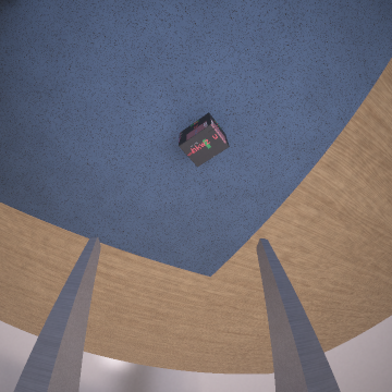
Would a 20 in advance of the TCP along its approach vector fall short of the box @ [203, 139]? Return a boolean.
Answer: False
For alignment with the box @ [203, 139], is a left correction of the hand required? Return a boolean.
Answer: False
